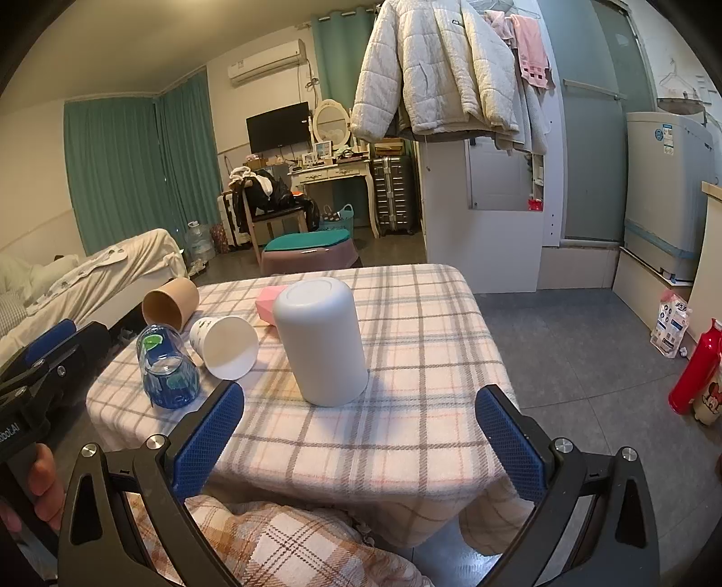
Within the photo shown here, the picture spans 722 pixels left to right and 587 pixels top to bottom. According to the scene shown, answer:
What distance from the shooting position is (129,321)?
1430 mm

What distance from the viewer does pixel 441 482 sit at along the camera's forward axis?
0.535ft

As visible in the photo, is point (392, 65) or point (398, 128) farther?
point (398, 128)

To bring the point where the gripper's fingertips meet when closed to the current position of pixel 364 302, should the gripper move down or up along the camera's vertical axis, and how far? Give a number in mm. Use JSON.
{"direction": "up", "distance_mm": 38}

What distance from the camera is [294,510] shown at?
0.178 m

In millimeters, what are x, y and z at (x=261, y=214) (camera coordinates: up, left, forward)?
(654, 736, 1898)

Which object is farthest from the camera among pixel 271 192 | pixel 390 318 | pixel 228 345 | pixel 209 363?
pixel 271 192

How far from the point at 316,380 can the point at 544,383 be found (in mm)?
913

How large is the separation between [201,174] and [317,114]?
5.671 ft

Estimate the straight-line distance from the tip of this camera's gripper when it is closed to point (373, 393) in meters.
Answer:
0.131

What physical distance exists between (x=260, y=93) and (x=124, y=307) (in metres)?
2.578

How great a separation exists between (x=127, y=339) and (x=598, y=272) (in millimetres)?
2874

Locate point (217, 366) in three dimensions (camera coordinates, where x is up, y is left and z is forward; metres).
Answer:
(-0.070, 0.157, 0.271)

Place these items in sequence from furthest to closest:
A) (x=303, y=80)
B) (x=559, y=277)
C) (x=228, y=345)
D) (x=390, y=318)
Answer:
(x=303, y=80) > (x=559, y=277) > (x=390, y=318) > (x=228, y=345)

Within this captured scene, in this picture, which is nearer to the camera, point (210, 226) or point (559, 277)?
point (559, 277)

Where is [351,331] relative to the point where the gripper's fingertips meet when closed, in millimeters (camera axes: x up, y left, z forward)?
(14, 9, 96)

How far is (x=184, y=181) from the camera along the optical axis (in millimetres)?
2950

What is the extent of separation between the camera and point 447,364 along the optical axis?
0.268 m

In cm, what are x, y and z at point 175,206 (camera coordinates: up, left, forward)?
(136.0, 261.1, 312.0)

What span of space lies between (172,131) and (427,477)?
431.6 centimetres

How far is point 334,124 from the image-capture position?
2335 millimetres

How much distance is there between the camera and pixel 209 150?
270.6cm

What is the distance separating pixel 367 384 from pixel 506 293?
134.2cm

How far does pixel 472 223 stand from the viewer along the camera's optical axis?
1204 millimetres

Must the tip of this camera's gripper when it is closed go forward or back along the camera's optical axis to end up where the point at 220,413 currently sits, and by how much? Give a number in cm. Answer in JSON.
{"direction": "back", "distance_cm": 4.4}

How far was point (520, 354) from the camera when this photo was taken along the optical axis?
95.1cm
